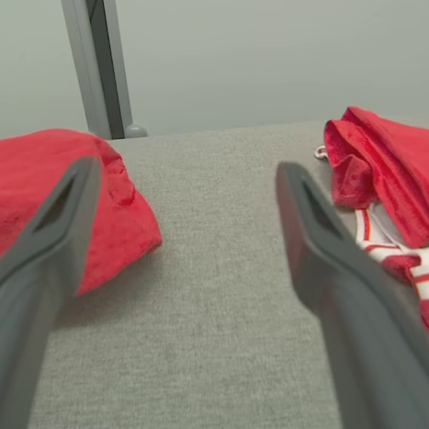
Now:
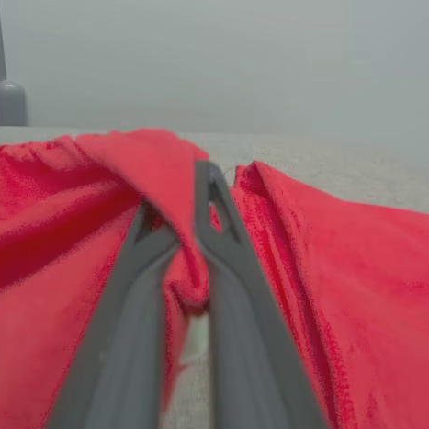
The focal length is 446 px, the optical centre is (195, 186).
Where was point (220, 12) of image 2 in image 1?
[295, 45]
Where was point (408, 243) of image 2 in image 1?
out of view
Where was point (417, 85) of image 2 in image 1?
out of view
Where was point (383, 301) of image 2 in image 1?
out of view
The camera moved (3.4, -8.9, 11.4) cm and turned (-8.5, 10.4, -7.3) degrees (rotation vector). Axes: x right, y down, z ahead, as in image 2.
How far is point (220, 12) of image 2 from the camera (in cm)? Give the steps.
In image 1: (295, 45)
Lens distortion: small
Corrected for the turn = (295, 45) rotated by (8.5, -10.4, 7.3) degrees = (238, -17)
Parallax in y = -17 - 12 = -29 px
Pixels from centre = -17 - 186 = -203 px
Depth = (focal length * move down - pixels from centre * move ahead) / parallax = (446 * (-8.9) - (-203) * 11.4) / (-29) = (-3969.4 - (-2314.2)) / (-29) = -1655.2 / (-29) = 57.1 cm
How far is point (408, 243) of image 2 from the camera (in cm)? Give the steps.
In image 1: out of view, so can't triangulate
Depth by eye ≈ 23.2 cm
